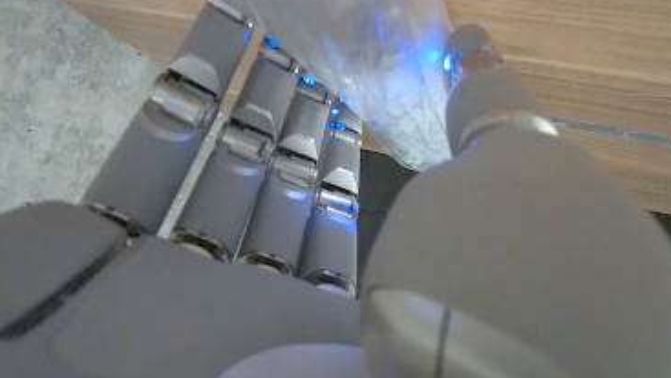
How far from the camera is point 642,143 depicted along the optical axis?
283 mm

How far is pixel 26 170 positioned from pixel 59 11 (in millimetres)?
121

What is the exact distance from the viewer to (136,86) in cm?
41.1

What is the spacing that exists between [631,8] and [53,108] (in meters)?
0.394

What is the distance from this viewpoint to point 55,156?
0.348 metres

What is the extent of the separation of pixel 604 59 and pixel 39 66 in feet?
1.263

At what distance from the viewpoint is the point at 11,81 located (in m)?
0.301

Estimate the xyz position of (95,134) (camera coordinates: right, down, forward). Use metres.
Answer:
(-0.225, -0.049, 0.380)

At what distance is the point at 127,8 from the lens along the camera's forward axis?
11.33 inches

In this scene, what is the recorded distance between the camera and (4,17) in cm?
28.5

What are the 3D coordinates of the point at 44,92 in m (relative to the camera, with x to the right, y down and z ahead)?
(-0.236, -0.073, 0.326)

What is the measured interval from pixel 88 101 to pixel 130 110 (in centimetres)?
4.9

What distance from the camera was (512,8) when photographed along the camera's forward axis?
0.558 ft

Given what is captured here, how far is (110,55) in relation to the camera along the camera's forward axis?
374 mm

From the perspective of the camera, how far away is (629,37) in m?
0.169

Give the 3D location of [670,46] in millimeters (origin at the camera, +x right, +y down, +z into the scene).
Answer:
(142, -56, 169)

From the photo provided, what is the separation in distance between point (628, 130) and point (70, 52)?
430 mm
